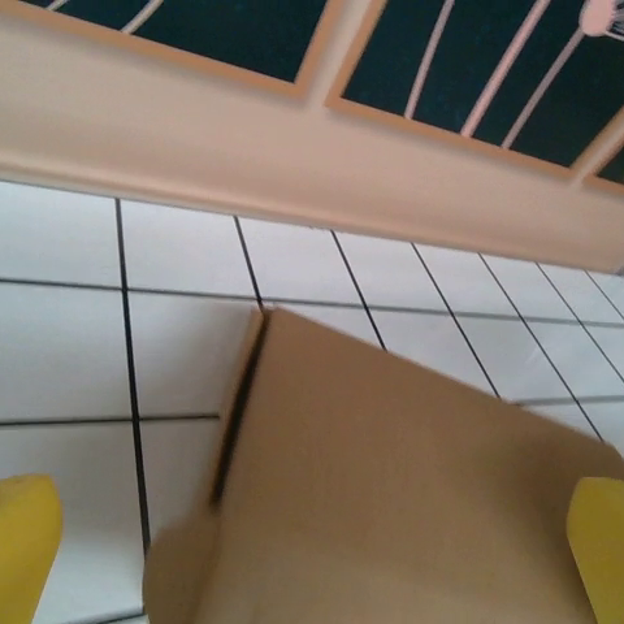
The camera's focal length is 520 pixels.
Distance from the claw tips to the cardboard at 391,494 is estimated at 17 centimeters.
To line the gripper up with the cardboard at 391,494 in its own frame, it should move 4 centimeters right and 12 centimeters down.
